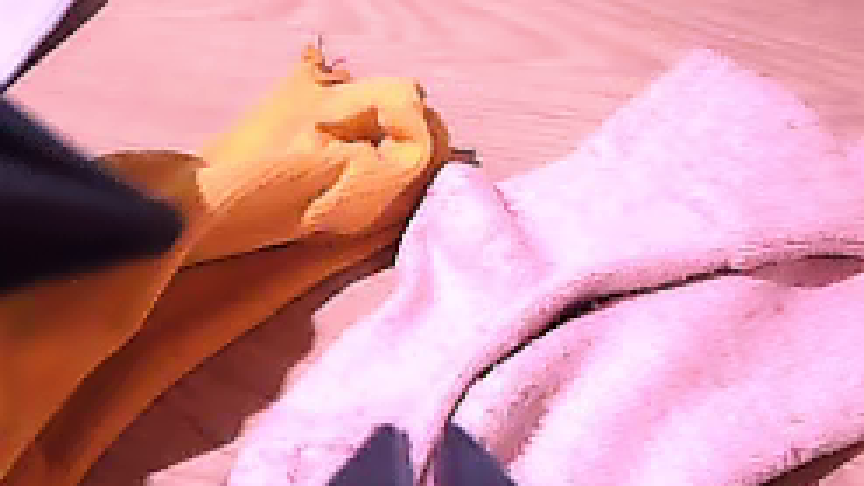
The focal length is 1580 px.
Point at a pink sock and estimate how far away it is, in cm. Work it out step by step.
Position in the image: (715, 176)
Edge pixels: (248, 424), (819, 128)
Span in the image = sqrt((819 - 248)**2 + (424 - 128)**2) = 643 px
Actual span ~ 17.7 cm
Depth = focal length * actual span / span in the image = 1580 * 17.7 / 643 = 43.5 cm
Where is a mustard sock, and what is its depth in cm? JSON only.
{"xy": [8, 393], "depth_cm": 41.2}
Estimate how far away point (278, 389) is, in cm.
44.3
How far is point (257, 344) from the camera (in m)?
0.46
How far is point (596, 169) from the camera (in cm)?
47.2
